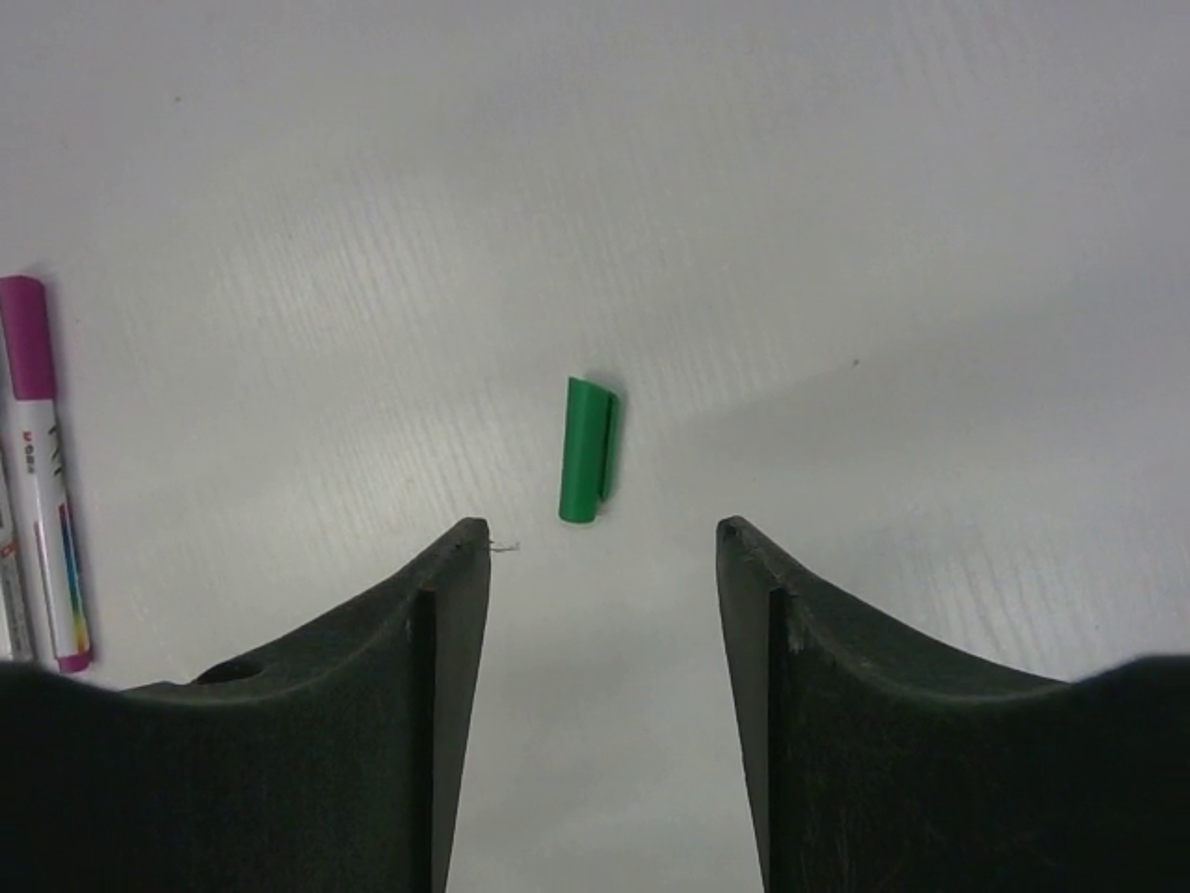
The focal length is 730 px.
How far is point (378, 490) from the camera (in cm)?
23.5
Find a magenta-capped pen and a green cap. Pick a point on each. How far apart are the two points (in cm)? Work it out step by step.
Magenta-capped pen: at (39, 466), depth ≈ 25.2 cm
Green cap: at (584, 451), depth ≈ 20.9 cm
Offset across the image ≈ 19.2 cm
Depth offset = 25.2 − 20.9 = 4.3 cm
Distance = √(offset across the image² + depth offset²) = √(19.2² + 4.3²) = 19.7 cm
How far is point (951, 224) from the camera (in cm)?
18.9
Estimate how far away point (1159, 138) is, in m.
0.176
